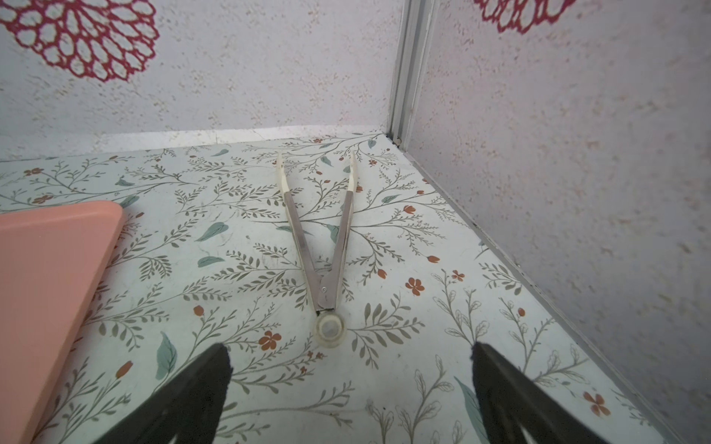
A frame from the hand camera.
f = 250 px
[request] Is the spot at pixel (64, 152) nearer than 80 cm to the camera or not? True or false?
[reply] True.
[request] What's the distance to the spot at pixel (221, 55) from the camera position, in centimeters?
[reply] 36.7
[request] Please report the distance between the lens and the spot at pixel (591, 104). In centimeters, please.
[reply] 22.4
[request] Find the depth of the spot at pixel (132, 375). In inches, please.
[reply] 6.4
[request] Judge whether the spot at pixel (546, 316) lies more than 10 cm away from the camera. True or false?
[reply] True.
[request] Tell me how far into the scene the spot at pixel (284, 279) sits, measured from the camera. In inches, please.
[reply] 8.8
